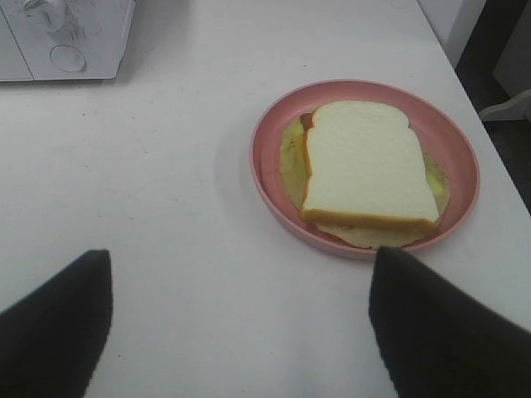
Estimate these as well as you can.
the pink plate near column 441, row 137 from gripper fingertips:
15.3 inches
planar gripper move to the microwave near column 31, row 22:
7.7 inches left; 1.7 inches up
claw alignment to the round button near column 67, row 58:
7.1 inches left; 0.1 inches up
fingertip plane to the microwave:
14.2 inches
